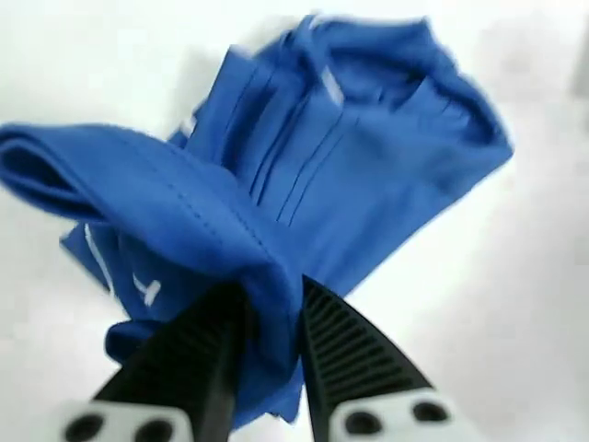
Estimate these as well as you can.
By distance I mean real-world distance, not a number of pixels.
Prompt: how far between point (x=463, y=300) and point (x=363, y=411)
Response: That's roughly 6.1 inches.

Prompt: is point (x=467, y=261) closer than 10 inches to the camera
(Y/N)
Response: Y.

Prompt: distance from camera to point (x=463, y=300)?
Response: Roughly 8.3 inches from the viewpoint.

Prompt: Could you check which is nearer to the camera, point (x=261, y=112) or point (x=510, y=420)?
Response: The closer one is point (x=261, y=112).

Prompt: Of point (x=104, y=47) and point (x=51, y=372), which has the smaller depth?
Response: Point (x=104, y=47) is nearer.

